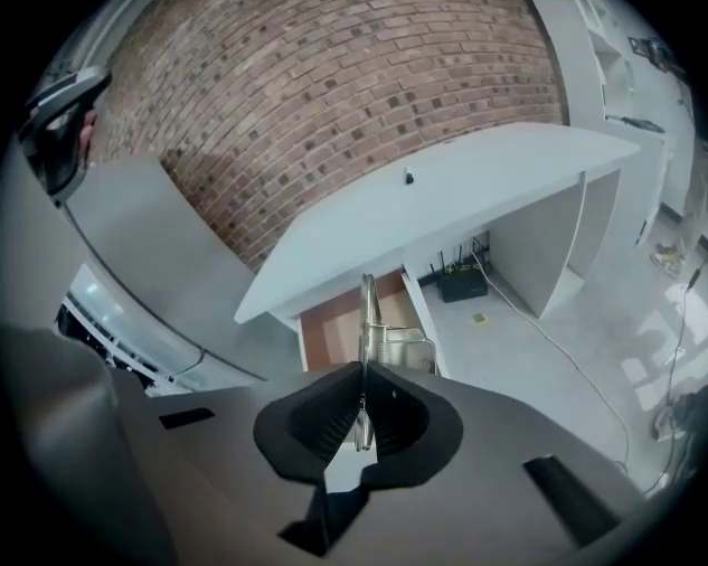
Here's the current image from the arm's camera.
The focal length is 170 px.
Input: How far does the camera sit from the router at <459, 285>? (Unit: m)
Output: 0.826 metres
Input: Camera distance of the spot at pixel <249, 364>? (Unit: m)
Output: 0.606 metres
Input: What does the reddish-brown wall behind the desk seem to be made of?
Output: It seems to be made of bricks.
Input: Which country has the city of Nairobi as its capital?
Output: Kenya
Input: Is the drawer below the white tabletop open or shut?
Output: Open
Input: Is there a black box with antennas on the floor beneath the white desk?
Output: Yes, a black box with antennas is on the floor under the desk.
